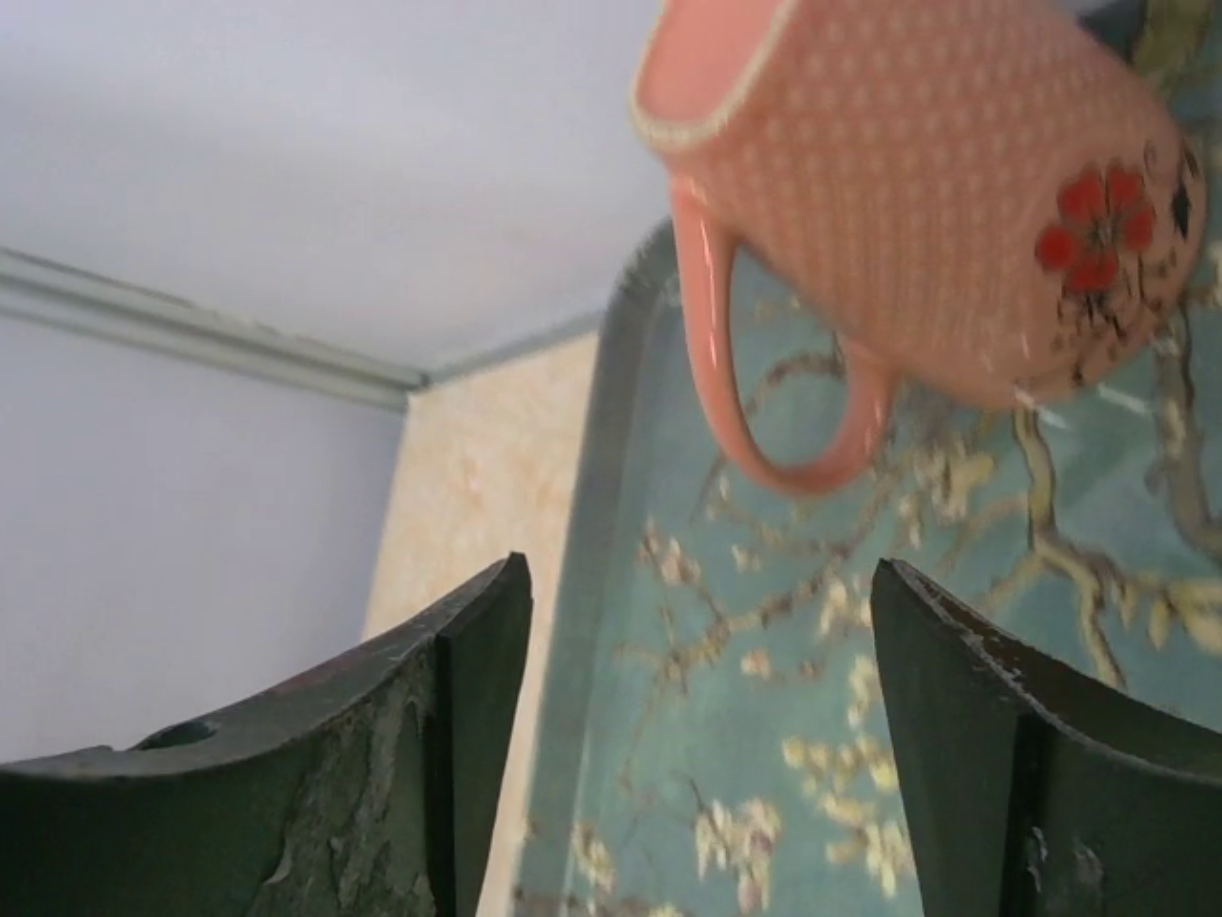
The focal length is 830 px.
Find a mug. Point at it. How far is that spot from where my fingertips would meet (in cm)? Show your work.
Where the fingertips would meet: at (701, 578), depth ~ 14.9 cm
Mug: at (923, 144), depth ~ 13.8 cm
Ahead = object depth - fingertip depth = 13.8 - 14.9 = -1.1 cm
Right of the fingertips ~ 3.7 cm
Down from the fingertips ~ -7.4 cm
Distance = sqrt(ahead**2 + right**2 + down**2) = sqrt((-1.1)**2 + 3.7**2 + (-7.4)**2) = 8.3 cm
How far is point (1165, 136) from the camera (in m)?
0.165
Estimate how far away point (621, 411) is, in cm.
33.7
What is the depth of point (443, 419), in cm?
51.8
